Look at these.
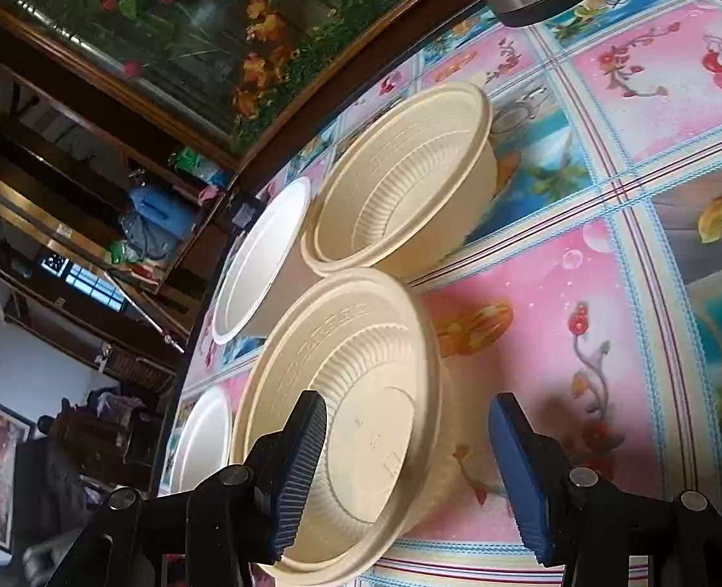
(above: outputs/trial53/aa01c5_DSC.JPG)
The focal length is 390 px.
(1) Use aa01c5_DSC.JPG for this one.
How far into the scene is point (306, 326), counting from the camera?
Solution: 8.4 in.
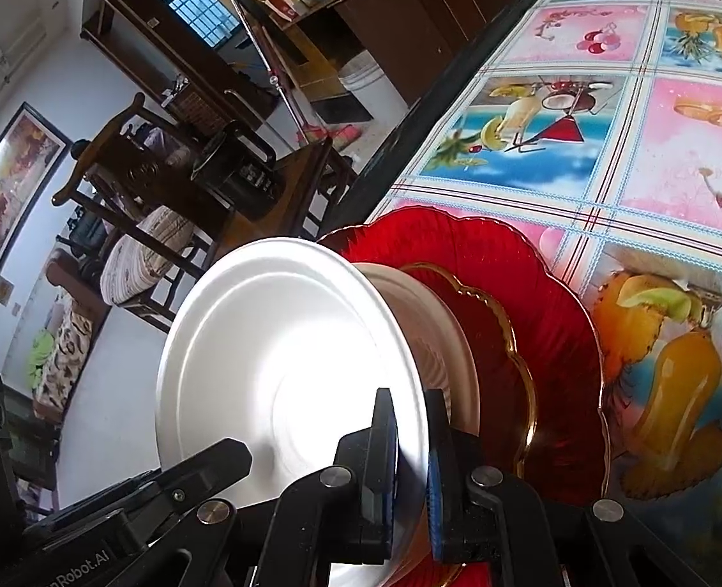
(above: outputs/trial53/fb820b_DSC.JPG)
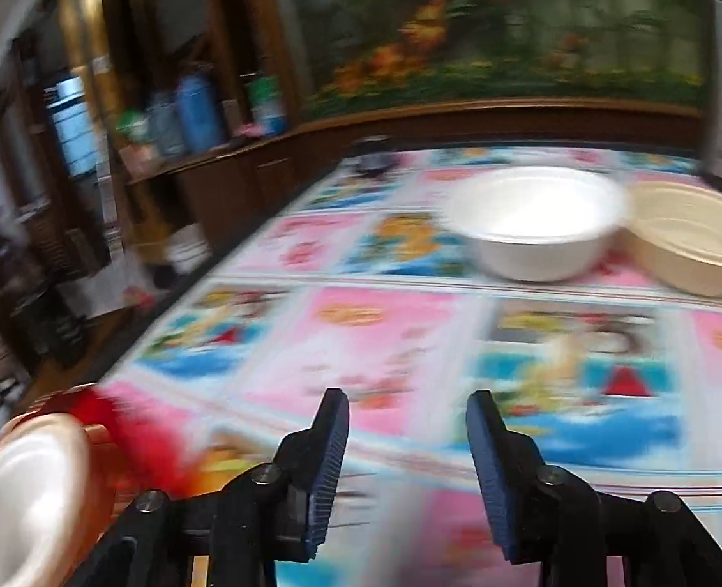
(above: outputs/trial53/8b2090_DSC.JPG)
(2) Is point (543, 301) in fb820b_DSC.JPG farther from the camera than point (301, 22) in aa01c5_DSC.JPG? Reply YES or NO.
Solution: NO.
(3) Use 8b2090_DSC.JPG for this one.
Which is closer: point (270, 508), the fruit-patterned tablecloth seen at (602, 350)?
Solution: Point (270, 508).
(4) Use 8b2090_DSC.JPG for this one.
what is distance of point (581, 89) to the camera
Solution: 39.0 in.
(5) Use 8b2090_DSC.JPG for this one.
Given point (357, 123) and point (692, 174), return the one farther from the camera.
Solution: Point (357, 123).
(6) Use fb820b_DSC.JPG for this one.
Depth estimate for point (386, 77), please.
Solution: 63.3 in.
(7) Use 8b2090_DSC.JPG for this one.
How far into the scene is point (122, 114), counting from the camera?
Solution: 63.1 in.
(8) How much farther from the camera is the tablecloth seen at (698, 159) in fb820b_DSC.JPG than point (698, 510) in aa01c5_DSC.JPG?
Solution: 3.7 in.
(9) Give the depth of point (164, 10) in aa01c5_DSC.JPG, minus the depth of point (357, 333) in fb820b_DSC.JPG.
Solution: 32.7 in.
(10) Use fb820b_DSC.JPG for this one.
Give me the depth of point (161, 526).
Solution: 4.3 in.
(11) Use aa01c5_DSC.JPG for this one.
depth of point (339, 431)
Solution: 8.4 in.
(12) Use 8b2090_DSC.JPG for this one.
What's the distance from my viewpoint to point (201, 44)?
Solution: 61.8 in.
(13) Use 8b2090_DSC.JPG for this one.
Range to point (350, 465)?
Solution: 6.9 in.
